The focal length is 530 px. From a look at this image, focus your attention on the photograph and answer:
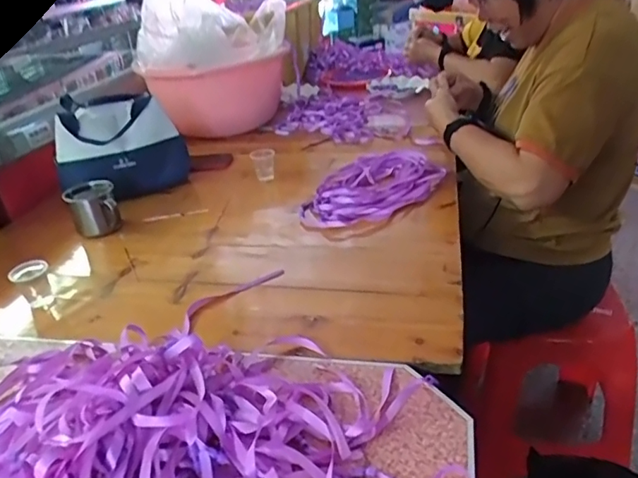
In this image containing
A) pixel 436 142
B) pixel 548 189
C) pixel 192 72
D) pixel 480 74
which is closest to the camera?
pixel 548 189

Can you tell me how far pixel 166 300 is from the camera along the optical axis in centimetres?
73.8

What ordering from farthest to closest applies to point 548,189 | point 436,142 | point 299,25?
1. point 299,25
2. point 436,142
3. point 548,189

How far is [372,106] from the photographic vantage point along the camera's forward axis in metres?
1.490

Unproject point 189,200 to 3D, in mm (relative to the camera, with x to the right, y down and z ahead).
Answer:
(-269, -80, 1097)

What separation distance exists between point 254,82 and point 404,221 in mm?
709

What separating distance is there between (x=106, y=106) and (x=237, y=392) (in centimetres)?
73.2

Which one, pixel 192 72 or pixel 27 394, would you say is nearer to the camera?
pixel 27 394

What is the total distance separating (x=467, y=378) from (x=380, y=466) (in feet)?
3.040

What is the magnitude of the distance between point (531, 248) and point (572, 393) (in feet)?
2.385

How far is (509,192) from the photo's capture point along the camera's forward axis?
0.795 m

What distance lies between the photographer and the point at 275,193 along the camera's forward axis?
1098 millimetres

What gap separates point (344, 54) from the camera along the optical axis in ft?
6.661

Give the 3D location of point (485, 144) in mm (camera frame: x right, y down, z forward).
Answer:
(274, -154, 867)

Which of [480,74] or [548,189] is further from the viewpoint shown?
[480,74]

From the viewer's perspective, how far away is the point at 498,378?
1291 mm

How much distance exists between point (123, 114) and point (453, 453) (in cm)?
87.2

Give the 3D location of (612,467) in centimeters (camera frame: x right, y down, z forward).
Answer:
(40.5, 31.6, 73.0)

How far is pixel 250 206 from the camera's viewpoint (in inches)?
44.71

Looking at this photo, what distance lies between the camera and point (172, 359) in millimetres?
535

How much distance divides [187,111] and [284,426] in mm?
1032

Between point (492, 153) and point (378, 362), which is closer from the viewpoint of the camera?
point (378, 362)

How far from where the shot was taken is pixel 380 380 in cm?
56.5
